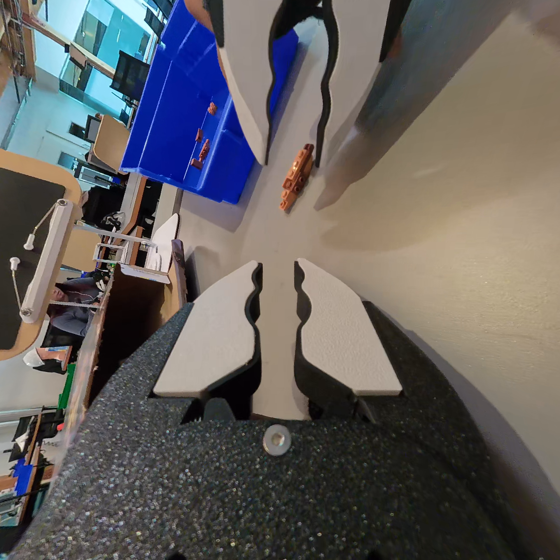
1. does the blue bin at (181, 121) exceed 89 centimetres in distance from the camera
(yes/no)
No
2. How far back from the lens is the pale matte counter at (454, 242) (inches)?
4.3 inches
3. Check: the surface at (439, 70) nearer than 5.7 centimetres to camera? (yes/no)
No
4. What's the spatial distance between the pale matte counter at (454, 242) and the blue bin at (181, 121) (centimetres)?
49.8 centimetres
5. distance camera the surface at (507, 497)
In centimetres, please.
8.0 centimetres
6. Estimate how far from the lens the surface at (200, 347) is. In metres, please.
0.075 metres
